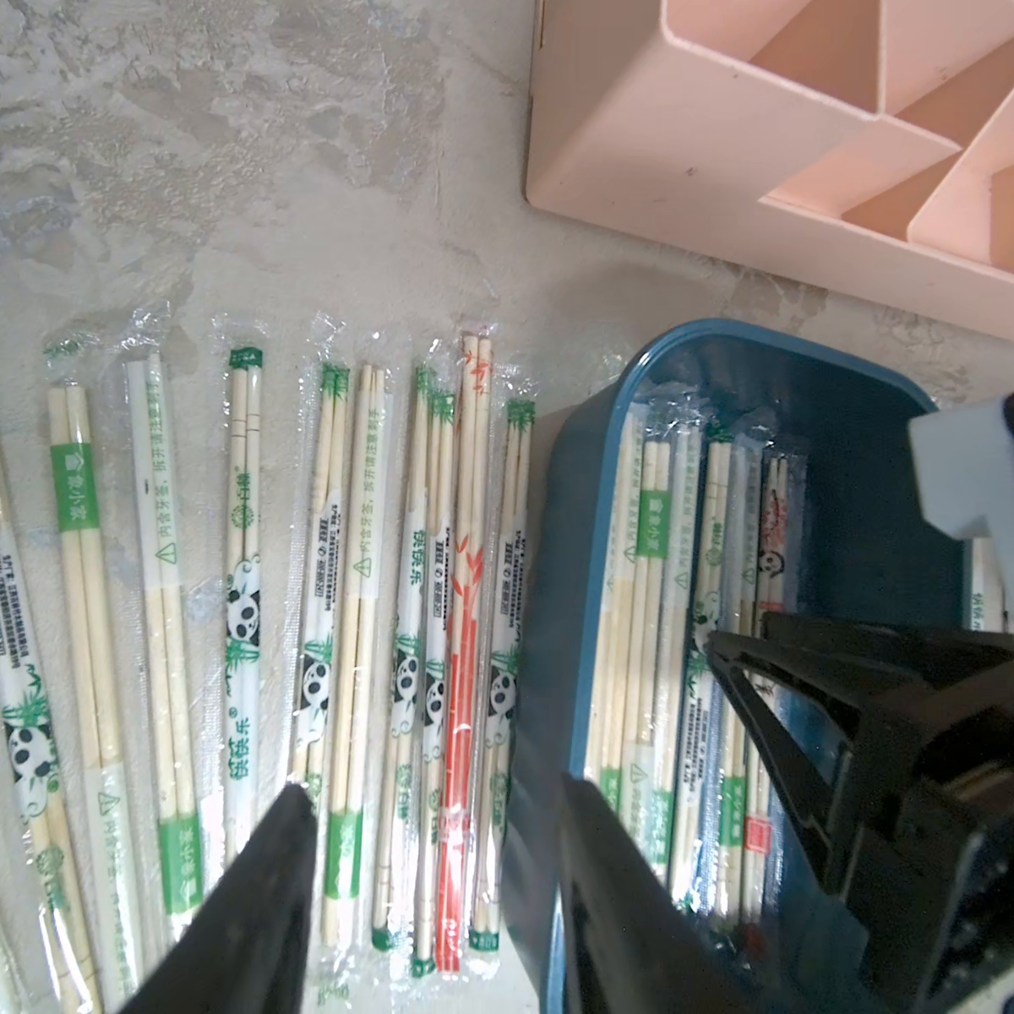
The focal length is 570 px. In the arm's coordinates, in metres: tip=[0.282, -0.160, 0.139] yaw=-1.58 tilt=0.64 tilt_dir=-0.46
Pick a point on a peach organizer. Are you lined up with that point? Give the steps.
Peach organizer: pixel (953, 160)
Where the gripper would land if it went straight down: (345, 674)
Offset right in the image ≈ 0.226 m
Offset up in the image ≈ 0.184 m
Image right, in the arm's axes = (cos(yaw), sin(yaw)) = (cos(-1.58), sin(-1.58)) = (-0.009, -1.000)
Image up, in the arm's axes = (-sin(yaw), cos(yaw)) = (1.000, -0.009)
Move = offset right · image right + offset up · image up = 0.226 · (-0.009, -1.000) + 0.184 · (1.000, -0.009) = (0.182, -0.228) m
New position = tip + move = (0.282, -0.160) + (0.182, -0.228) = (0.464, -0.388) m
Length of the move = √(0.182² + (-0.228)²) = 0.292 m
Lined up (within 0.02 m)? 0.292 ≥ 0.02, so no
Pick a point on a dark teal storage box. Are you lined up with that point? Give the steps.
Dark teal storage box: pixel (885, 572)
Where the gripper would land if it went straight down: (345, 674)
Offset right in the image ≈ 0.216 m
Offset up in the image ≈ 0.033 m
Image right, in the arm's axes = (cos(yaw), sin(yaw)) = (cos(-1.58), sin(-1.58)) = (-0.009, -1.000)
Image up, in the arm's axes = (-sin(yaw), cos(yaw)) = (1.000, -0.009)
Move = offset right · image right + offset up · image up = 0.216 · (-0.009, -1.000) + 0.033 · (1.000, -0.009) = (0.031, -0.216) m
New position = tip + move = (0.282, -0.160) + (0.031, -0.216) = (0.313, -0.376) m
Length of the move = √(0.031² + (-0.216)²) = 0.218 m
Lined up (within 0.02 m)? 0.218 ≥ 0.02, so no
